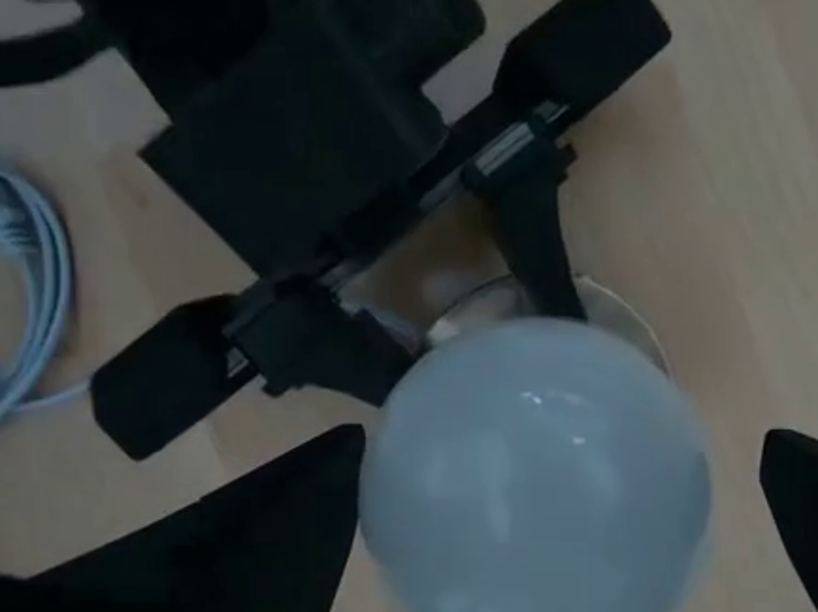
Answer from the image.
**Using a depth slice that isolates whichever of the round metal disc and the bulb is nearer, would the slice contain the bulb?**
Yes

**A robot ignoring depth compares the image sizes of the round metal disc and the bulb. Would it underestimate or overestimate the true size of the round metal disc relative to the bulb?**
Underestimate

**If you spun the picture half a turn, which of the round metal disc or the bulb would sit higher in the frame?**
The bulb

**If a loop walks image rows from top to bottom, which of the round metal disc or the bulb does it hit first?**
The round metal disc

